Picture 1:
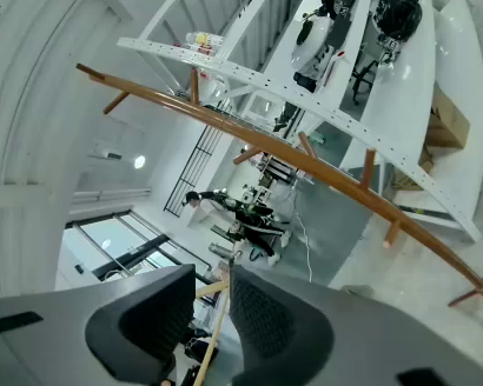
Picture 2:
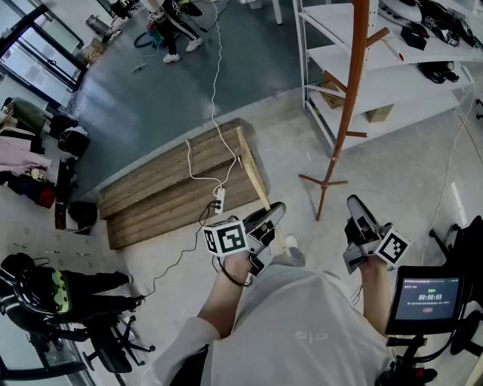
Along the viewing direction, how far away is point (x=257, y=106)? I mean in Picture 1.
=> 5.89 meters
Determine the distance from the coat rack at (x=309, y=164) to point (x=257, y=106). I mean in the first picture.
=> 6.33 meters
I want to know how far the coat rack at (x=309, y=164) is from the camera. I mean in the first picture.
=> 0.33 meters
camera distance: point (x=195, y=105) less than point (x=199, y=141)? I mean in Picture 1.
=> yes
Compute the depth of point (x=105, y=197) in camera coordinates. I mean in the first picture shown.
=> 4.38 meters
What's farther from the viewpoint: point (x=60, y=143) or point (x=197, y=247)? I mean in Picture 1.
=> point (x=197, y=247)
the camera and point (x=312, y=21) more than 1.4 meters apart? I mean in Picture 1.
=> no
